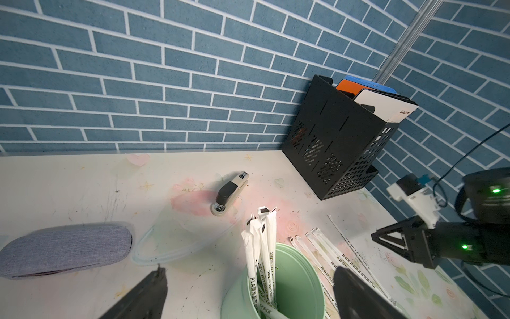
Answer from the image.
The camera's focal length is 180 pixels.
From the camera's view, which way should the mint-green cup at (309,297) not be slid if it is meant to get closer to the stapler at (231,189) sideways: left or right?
Right
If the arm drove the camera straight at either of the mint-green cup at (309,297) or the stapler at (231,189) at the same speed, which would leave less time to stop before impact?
The mint-green cup
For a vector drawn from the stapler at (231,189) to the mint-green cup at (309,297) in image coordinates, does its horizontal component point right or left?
Right
